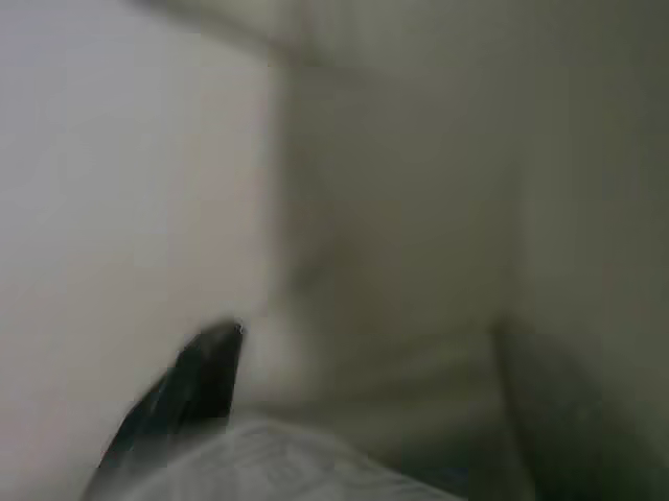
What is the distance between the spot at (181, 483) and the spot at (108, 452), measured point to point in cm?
Roughly 1.5 centimeters
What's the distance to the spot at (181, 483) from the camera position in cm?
Roughly 7.6 centimeters
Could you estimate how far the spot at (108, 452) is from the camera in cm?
Roughly 7.0 centimeters
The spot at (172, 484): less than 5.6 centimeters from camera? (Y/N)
N
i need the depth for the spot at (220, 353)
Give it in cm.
Roughly 8.7 centimeters
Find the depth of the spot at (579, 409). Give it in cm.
Roughly 7.8 centimeters
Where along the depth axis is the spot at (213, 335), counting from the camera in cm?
Roughly 9.2 centimeters
